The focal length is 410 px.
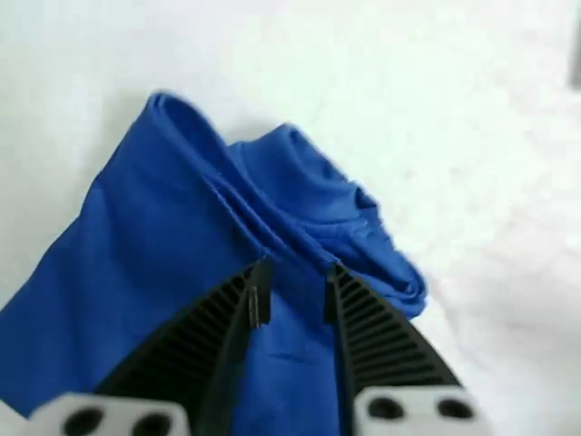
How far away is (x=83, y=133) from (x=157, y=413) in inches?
5.30

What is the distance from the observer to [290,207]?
6.27 inches

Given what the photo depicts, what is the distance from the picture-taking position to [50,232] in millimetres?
182

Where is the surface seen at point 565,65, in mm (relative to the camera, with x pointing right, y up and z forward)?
(102, 56, 152)

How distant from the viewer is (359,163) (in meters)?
0.166

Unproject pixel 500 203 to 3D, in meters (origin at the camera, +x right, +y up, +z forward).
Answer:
(0.085, 0.006, 0.166)

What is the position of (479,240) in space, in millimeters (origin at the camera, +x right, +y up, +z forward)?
(79, -9, 171)

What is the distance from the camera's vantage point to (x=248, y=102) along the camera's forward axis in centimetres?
16.3

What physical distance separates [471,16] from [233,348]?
0.463ft

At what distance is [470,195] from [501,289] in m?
0.044

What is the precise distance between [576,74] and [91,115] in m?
0.189

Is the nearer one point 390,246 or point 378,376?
point 378,376

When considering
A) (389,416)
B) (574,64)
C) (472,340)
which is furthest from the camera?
(472,340)

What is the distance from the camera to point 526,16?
0.488 ft

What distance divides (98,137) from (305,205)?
90 mm

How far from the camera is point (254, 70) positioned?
16.0 cm

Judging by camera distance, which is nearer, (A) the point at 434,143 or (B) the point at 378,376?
(B) the point at 378,376

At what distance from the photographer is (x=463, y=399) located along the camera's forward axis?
77 mm

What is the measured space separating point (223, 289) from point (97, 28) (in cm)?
11.7

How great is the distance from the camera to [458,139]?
16.1 centimetres

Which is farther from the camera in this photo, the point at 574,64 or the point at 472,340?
the point at 472,340

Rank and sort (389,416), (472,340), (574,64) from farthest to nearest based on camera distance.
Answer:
(472,340), (574,64), (389,416)

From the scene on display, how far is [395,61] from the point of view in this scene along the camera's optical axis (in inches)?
6.13
